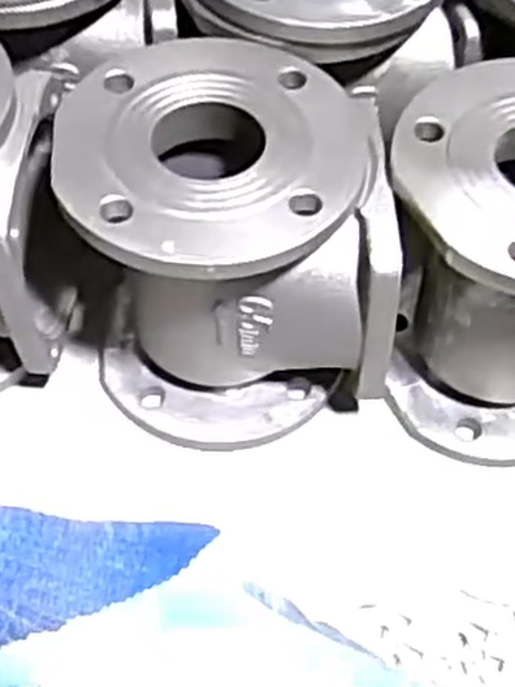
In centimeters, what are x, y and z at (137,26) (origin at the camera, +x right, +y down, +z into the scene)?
(-8.1, -21.6, 70.6)

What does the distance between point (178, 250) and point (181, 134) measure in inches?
4.46

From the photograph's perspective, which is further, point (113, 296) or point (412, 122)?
point (113, 296)

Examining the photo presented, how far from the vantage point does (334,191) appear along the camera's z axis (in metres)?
0.552

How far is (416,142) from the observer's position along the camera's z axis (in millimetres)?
575

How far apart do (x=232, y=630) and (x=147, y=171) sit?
1.326ft

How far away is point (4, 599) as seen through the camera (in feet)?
0.599

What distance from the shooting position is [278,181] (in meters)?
0.555

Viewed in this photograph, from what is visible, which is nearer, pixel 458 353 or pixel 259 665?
pixel 259 665

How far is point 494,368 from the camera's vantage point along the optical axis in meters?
0.639

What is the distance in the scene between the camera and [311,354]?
635 mm

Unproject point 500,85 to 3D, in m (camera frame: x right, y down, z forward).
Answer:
(0.145, -0.153, 0.593)

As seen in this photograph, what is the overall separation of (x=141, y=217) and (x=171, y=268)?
3.6cm

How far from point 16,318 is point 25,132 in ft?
0.369

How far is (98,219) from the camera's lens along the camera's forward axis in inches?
21.34

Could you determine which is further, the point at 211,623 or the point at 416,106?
the point at 416,106

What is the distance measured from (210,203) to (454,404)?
240 mm

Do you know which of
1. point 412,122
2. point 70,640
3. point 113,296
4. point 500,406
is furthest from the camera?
point 113,296

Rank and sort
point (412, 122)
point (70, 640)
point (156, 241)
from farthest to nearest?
point (412, 122)
point (156, 241)
point (70, 640)

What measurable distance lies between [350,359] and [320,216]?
121 millimetres

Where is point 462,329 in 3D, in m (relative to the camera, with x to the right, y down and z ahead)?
(0.128, -0.009, 0.610)

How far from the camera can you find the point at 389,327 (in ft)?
1.931

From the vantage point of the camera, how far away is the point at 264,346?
63.4cm
